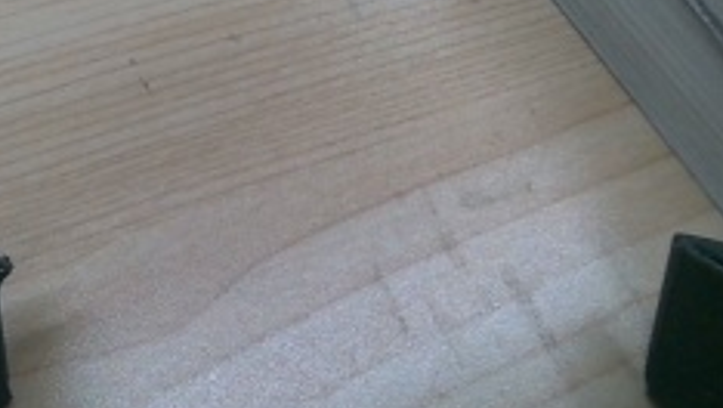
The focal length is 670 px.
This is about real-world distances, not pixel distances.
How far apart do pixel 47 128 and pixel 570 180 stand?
8.9 cm

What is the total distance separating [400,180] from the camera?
0.374ft

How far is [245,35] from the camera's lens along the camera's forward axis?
12.5 centimetres

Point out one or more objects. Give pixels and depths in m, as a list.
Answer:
- table (332, 316): 0.101 m

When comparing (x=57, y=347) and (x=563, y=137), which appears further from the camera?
(x=563, y=137)

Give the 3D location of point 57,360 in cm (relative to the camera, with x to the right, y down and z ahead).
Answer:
(-4.5, 2.3, 9.2)

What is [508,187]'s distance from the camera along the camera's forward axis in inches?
4.57

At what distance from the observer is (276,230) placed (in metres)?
0.107

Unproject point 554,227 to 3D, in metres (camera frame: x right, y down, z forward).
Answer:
(0.030, 0.004, 0.114)

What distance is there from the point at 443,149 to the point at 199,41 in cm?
4.9

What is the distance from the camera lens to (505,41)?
131 mm

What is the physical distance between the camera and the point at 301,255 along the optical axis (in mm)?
105

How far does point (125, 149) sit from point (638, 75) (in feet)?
0.291

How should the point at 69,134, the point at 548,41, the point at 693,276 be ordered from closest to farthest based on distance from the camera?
the point at 693,276 → the point at 69,134 → the point at 548,41

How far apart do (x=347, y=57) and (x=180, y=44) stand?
0.102 ft

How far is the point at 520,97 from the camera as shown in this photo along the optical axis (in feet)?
0.411

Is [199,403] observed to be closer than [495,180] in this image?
Yes

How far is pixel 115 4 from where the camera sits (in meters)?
0.125
